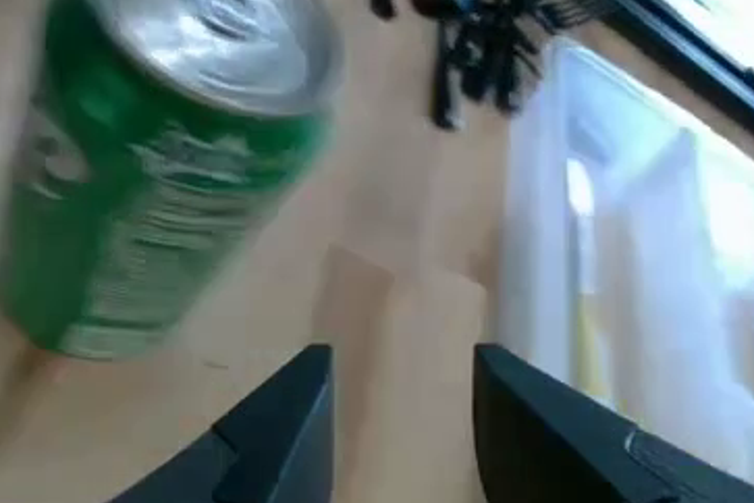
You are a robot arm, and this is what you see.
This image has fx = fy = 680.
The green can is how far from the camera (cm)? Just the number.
12.8
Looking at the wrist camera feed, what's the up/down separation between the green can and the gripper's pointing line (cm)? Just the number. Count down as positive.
-2.9
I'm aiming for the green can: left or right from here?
left
